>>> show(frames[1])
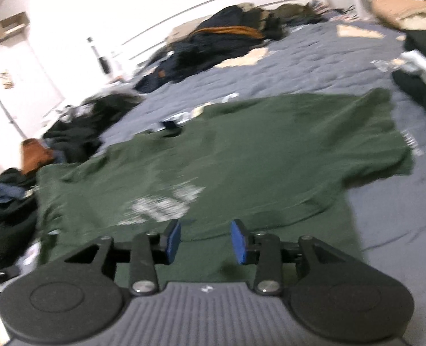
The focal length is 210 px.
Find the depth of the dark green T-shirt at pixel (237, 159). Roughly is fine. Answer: 0.30m.
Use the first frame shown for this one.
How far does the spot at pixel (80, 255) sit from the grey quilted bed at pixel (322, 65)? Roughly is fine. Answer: 0.57m.
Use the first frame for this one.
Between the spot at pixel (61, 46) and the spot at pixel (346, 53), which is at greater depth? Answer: The spot at pixel (61, 46).
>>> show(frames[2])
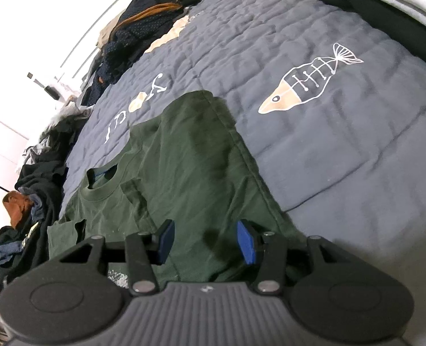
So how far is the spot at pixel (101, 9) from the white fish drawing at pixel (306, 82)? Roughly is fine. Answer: 1.68m.
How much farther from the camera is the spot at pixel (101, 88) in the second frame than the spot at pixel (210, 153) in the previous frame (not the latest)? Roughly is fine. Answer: 0.43m.
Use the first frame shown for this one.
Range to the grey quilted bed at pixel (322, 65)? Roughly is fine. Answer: 0.42m.
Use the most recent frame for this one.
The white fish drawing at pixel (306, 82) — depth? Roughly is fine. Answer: 0.20m.
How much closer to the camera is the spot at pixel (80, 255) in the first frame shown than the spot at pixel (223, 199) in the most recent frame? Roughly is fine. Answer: 0.11m.
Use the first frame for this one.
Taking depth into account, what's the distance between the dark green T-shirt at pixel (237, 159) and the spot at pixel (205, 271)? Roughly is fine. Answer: 0.16m.
